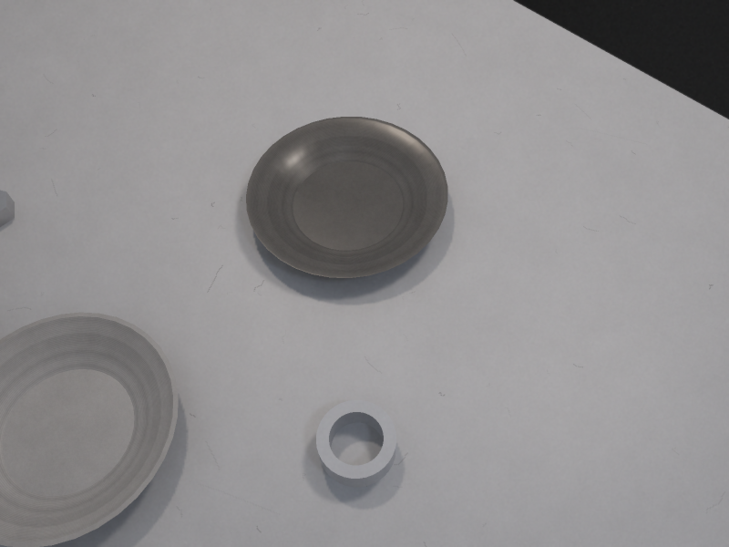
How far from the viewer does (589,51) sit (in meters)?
0.599

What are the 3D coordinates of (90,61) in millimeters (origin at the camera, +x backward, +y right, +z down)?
(-611, -237, -183)

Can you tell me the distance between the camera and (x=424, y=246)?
47.9 centimetres

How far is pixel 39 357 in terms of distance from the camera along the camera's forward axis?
454 millimetres

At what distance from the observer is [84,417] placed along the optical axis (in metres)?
0.440

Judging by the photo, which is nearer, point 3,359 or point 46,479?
point 46,479

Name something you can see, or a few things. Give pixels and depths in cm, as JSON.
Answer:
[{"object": "plate", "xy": [78, 424], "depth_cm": 43.7}]

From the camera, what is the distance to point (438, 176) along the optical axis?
51.1 cm

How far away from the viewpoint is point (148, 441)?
42.2cm

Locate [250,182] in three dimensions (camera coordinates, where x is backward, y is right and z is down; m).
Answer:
(-0.512, -0.083, -0.066)

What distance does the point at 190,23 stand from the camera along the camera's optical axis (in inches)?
24.90

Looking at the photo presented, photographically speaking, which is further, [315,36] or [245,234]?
[315,36]

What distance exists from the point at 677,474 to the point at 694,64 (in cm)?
154.1

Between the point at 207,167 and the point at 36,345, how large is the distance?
18.1cm

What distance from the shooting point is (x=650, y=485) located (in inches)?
16.22

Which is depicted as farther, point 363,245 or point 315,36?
point 315,36

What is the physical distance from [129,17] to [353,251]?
329 mm

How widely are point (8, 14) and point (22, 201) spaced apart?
0.739ft
